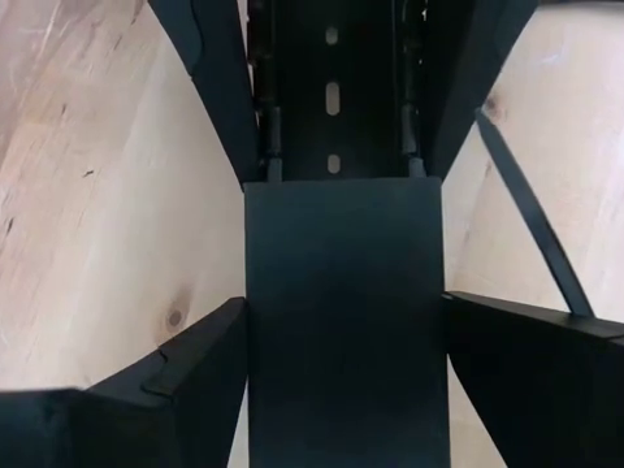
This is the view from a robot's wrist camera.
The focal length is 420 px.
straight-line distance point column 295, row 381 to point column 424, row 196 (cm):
5.2
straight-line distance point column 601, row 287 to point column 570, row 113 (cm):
6.6
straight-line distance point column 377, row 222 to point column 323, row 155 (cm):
2.9
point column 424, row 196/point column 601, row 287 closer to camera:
point column 424, row 196
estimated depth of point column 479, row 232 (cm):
15.6
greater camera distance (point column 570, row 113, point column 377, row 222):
point column 570, row 113
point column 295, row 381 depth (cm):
9.7
